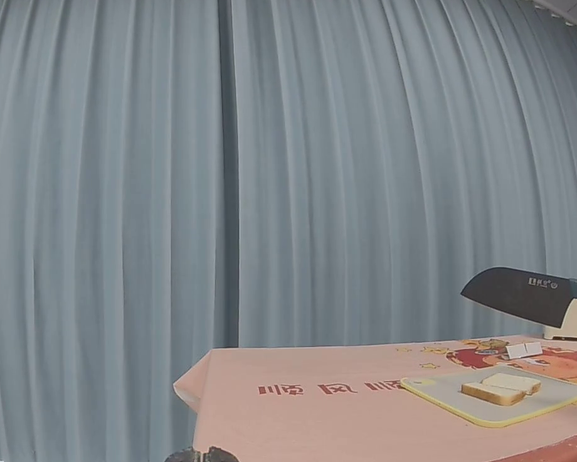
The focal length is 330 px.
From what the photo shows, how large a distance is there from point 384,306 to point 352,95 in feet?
3.05

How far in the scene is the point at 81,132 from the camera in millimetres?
1182

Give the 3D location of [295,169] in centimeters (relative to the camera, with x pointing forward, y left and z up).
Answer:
(135.8, -3.1, 24.7)

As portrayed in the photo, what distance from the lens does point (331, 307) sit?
1.33m

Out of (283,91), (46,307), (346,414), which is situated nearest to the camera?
(346,414)

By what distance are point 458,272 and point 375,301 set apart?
425 mm

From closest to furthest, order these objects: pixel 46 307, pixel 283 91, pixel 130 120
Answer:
pixel 46 307, pixel 130 120, pixel 283 91

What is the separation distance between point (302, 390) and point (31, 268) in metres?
1.24

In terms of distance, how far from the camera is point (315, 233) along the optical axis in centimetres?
140.1

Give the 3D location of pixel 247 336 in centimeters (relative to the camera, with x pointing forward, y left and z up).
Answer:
(118.4, 14.4, -39.5)

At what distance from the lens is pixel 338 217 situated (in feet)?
4.50

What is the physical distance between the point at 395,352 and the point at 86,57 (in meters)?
1.67

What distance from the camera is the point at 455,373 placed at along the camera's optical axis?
0.54 meters

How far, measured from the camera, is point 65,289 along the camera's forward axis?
3.594ft

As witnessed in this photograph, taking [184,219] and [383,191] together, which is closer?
[184,219]

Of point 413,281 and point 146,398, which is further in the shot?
point 413,281

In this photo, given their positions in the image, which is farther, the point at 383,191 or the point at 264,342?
the point at 383,191

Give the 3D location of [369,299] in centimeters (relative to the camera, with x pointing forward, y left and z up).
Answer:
(137.4, -34.4, -27.3)

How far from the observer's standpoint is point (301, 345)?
125.9cm

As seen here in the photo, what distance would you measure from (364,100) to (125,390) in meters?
1.62

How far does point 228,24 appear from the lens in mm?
1454

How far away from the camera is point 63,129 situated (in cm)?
120.8

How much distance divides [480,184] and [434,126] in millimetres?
341
